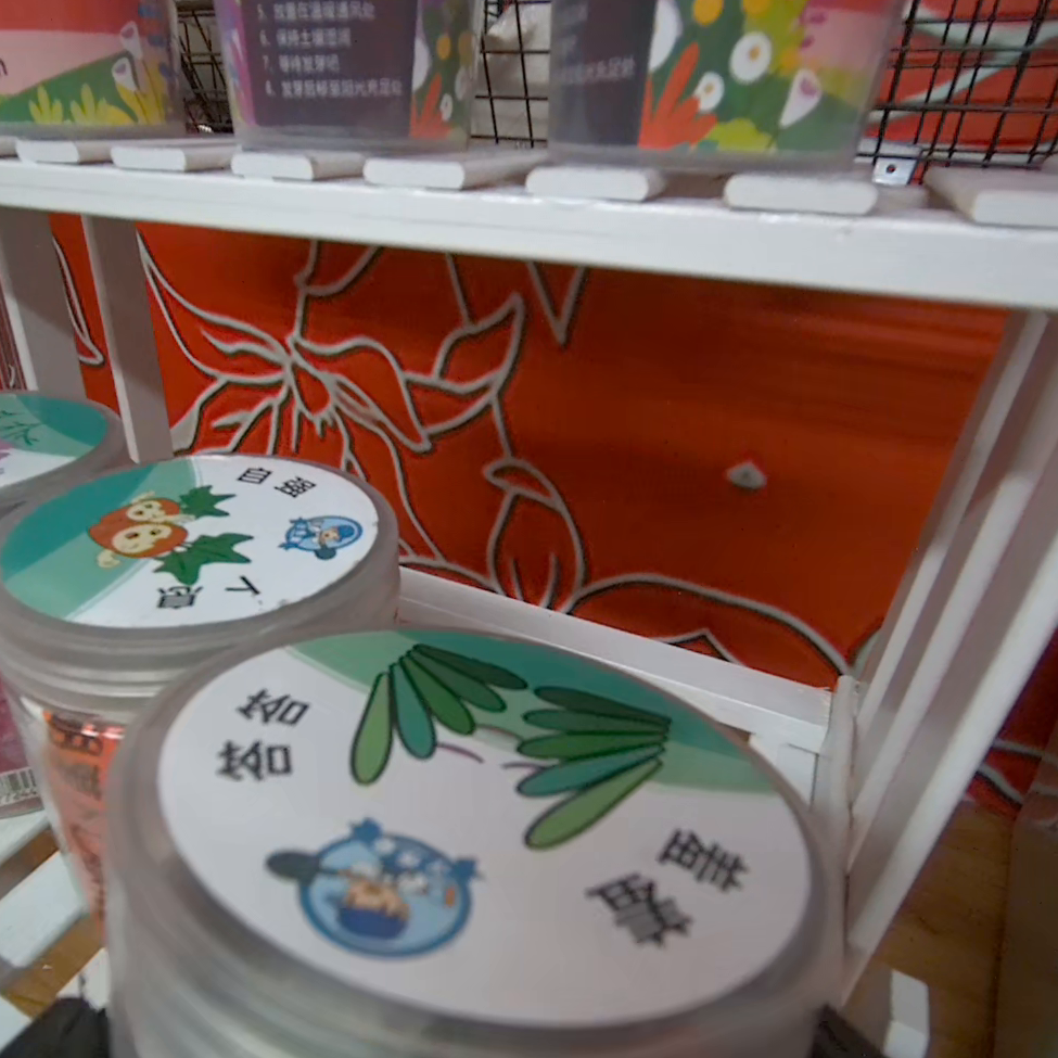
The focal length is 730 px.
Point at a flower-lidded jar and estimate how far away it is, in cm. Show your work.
Position in the image: (472, 894)
Edges: (112, 958), (837, 958)
Span in the image = 837 − 112 = 725 px
Real span ≈ 6.8 cm
Depth = focal length × real span ÷ span in the image = 730 × 6.8 ÷ 725 = 6.8 cm
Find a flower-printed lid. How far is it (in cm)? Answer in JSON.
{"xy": [458, 813], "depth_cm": 7.4}
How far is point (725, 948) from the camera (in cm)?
6.4
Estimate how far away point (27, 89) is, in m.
0.172
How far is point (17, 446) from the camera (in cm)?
18.5
